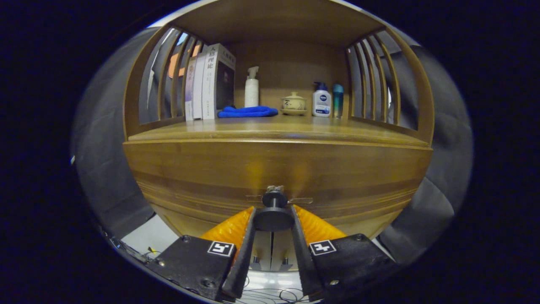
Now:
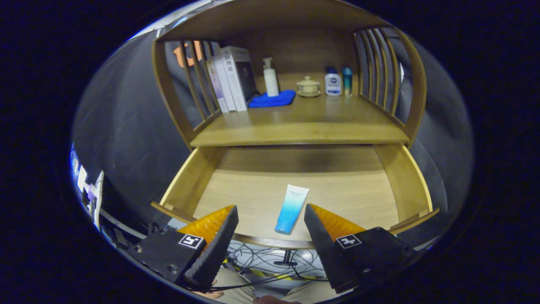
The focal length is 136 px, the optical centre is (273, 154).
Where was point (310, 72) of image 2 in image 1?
[297, 89]
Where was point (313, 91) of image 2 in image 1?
[299, 106]
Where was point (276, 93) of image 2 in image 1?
[254, 105]
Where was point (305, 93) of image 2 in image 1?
[289, 108]
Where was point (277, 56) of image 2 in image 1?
[264, 69]
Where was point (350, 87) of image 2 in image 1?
[340, 108]
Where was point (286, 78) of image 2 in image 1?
[269, 94]
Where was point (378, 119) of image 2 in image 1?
[384, 130]
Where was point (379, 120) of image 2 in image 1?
[386, 130]
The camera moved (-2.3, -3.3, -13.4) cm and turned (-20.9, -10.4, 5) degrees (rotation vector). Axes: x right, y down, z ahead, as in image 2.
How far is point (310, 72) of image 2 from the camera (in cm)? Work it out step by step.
Same point in image 1: (297, 89)
Lens distortion: too large to triangulate
Estimated depth ≈ 39.6 cm
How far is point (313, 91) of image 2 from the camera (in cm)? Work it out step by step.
Same point in image 1: (299, 106)
Lens distortion: too large to triangulate
Estimated depth ≈ 39.3 cm
